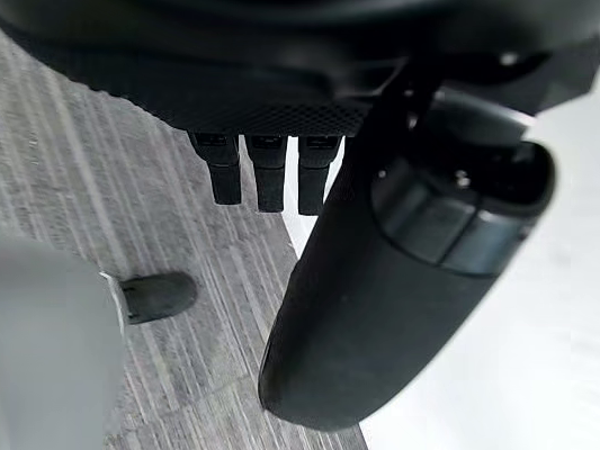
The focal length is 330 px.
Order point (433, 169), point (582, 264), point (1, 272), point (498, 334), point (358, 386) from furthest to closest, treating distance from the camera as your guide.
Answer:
point (498, 334) → point (582, 264) → point (1, 272) → point (358, 386) → point (433, 169)

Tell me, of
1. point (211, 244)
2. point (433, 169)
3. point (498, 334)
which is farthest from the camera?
point (211, 244)

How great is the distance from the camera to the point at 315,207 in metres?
0.161

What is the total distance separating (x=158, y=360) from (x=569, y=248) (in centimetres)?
52.1

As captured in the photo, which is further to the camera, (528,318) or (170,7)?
(528,318)

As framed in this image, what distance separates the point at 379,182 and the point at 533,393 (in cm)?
27.9

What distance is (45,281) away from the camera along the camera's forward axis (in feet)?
0.386

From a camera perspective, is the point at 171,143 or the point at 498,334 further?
the point at 171,143

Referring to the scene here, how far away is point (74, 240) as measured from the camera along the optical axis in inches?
19.68

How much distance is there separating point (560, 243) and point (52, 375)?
248 millimetres

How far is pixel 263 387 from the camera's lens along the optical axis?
7.7cm

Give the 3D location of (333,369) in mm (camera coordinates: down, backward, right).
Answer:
(27, -61, 6)

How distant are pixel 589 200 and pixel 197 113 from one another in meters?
0.196

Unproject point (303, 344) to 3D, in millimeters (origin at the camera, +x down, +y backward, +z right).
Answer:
(23, -63, 1)

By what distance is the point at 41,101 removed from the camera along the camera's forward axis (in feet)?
1.701

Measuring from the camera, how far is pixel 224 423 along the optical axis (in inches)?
20.36

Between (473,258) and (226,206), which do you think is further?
(226,206)

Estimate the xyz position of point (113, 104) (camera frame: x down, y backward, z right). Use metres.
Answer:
(-0.197, -0.550, -0.303)

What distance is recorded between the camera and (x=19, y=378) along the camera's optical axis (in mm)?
101

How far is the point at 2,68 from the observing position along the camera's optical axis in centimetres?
51.0

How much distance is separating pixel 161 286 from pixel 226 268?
0.104 meters

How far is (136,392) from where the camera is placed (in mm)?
491

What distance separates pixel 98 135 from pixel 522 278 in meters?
0.589
